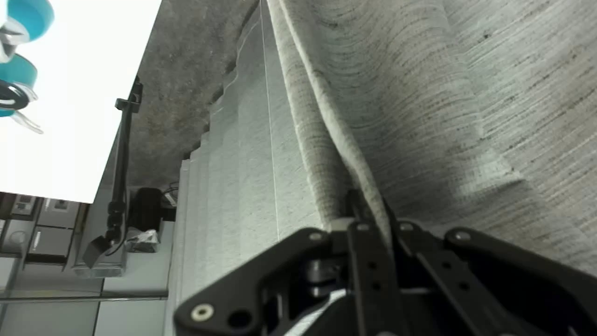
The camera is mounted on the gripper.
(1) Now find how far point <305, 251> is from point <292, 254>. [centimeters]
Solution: 0.4 cm
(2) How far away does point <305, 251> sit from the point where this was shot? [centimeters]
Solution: 11.2 cm
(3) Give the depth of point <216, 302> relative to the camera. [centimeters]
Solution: 8.9 cm
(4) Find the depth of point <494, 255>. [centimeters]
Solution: 10.9 cm
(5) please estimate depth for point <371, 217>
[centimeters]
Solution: 13.9 cm
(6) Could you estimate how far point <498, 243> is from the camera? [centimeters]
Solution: 11.5 cm
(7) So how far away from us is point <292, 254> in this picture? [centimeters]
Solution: 11.0 cm
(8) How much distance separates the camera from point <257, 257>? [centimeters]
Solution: 10.9 cm
